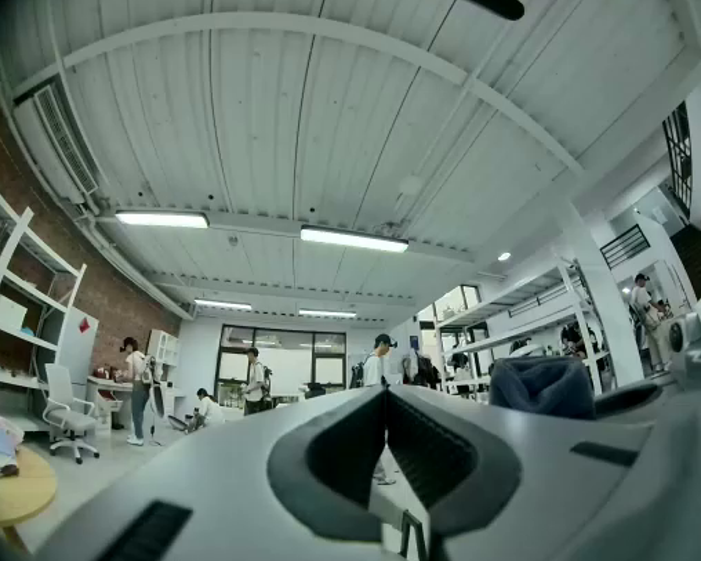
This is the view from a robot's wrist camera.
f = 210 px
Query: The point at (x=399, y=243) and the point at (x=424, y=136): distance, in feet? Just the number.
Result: 3.6
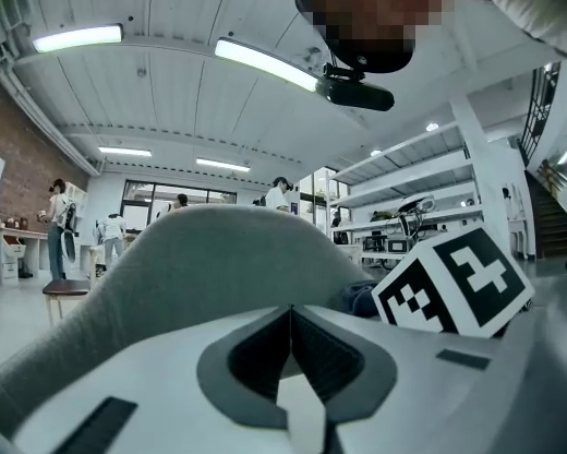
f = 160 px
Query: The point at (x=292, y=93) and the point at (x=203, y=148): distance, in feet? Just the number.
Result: 7.0
